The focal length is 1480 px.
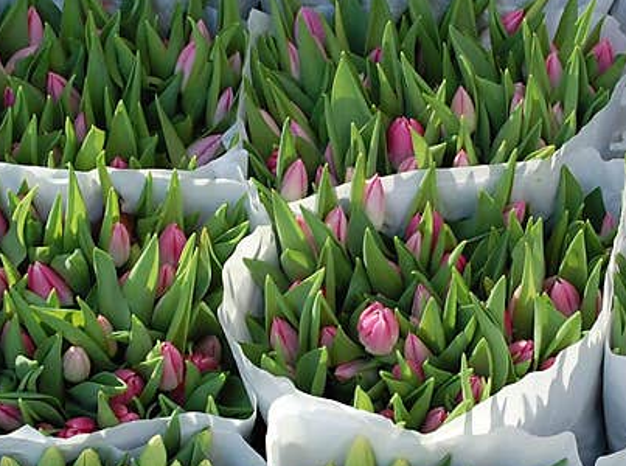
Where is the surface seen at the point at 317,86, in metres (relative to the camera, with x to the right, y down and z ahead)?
(0.00, -0.16, 1.58)

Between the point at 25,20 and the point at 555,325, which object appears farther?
the point at 25,20

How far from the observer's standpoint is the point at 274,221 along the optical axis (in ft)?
4.64

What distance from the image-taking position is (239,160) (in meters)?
1.49

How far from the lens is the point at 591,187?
1529 mm

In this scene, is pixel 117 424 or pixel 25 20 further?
pixel 25 20

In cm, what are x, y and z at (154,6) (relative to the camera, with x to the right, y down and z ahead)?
(-18, -25, 168)

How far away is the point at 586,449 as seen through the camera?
58.4 inches

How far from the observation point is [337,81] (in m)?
1.51

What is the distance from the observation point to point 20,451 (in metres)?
1.28

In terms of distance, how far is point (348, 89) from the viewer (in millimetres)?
1510

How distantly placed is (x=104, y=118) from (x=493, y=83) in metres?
0.40

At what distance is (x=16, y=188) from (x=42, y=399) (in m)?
0.25

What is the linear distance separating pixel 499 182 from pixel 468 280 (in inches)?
4.4

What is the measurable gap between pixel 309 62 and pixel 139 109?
0.64 ft

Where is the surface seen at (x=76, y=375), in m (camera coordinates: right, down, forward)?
(-0.22, 0.13, 1.34)

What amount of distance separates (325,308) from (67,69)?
1.39 ft

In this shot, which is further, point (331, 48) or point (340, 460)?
point (331, 48)

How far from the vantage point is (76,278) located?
1404 millimetres

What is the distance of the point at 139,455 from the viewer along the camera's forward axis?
1301 mm

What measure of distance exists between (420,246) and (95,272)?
0.31m
